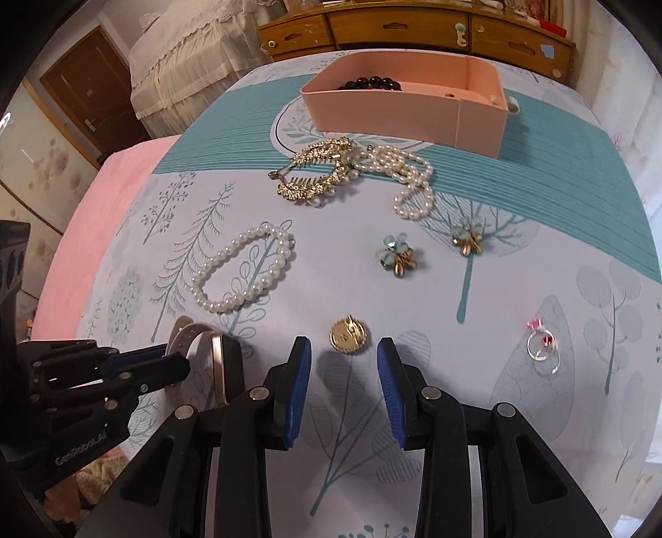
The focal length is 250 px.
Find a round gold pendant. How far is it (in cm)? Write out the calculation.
Pixel: (348, 333)
Edge pixels: (331, 344), (364, 327)
Apparent size = √((364 - 331)² + (344 - 327)²) = 37 px
Actual size ≈ 2.0 cm
Distance = focal length · actual size / apparent size = 250 · 2.0 / 37 = 13.5 cm
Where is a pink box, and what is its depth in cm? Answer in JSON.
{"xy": [451, 99], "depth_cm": 13.4}
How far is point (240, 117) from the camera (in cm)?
28.3
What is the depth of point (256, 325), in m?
0.154
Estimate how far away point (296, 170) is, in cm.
20.1
